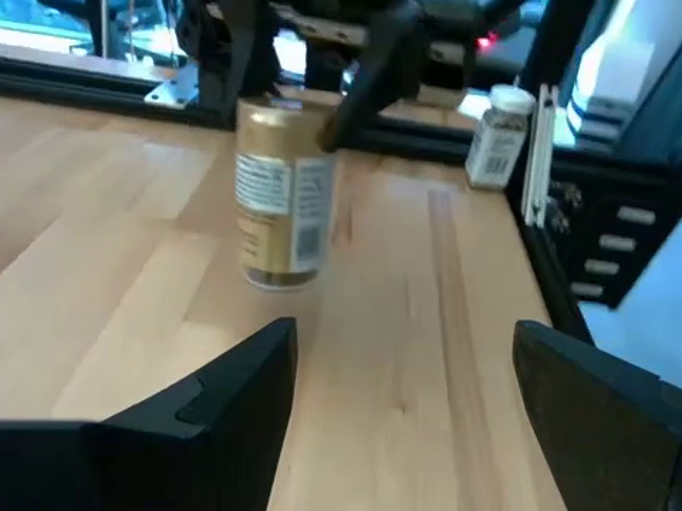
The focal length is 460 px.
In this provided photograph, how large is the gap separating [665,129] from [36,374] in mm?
3024

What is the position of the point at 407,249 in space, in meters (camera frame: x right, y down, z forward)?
(0.061, -0.006, 0.425)

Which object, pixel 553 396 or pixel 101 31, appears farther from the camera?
pixel 101 31

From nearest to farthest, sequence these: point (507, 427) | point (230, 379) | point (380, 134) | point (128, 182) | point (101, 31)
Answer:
point (230, 379), point (507, 427), point (128, 182), point (380, 134), point (101, 31)

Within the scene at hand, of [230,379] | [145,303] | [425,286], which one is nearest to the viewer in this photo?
[230,379]

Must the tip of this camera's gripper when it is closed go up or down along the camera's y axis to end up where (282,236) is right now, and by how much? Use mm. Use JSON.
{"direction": "up", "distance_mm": 31}

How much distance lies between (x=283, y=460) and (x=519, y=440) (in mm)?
147

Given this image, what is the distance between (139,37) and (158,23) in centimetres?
19.5

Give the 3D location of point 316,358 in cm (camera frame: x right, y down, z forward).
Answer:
(-1.7, 7.1, 31.7)

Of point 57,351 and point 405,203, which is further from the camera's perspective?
point 405,203

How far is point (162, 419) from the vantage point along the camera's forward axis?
0.201 ft

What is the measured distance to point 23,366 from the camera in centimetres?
28.5

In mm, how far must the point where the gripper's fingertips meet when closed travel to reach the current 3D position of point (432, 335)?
247

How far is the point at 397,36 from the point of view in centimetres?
24.2

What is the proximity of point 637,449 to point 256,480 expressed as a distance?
0.195 ft

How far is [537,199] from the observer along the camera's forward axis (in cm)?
48.6

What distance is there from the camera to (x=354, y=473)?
10.14 inches

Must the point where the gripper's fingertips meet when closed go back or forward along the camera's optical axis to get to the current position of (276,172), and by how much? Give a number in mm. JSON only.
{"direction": "forward", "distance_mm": 133}

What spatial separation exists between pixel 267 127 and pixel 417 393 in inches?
7.60

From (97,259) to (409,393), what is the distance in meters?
0.262

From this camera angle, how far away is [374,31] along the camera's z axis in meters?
0.248

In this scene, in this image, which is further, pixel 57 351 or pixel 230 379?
pixel 57 351

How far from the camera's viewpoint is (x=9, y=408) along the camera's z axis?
264mm

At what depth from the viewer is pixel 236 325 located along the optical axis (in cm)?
33.1

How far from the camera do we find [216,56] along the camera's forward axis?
523 millimetres

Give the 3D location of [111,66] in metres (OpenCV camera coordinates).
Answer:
(-0.318, -0.264, 0.645)

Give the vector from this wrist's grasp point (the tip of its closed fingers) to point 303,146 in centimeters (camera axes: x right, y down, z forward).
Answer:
(-3.2, -7.7, 13.2)
